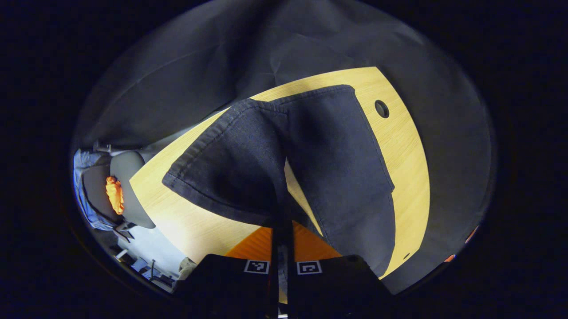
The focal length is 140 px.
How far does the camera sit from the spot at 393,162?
The depth is 32.6 cm.
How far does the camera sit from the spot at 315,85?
The depth is 28.4 cm.
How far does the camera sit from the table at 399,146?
The depth is 33.4 cm.
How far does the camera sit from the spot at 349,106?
The depth is 28.7 cm.
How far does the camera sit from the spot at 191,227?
The depth is 22.3 cm.
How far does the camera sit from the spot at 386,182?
The depth is 29.6 cm.
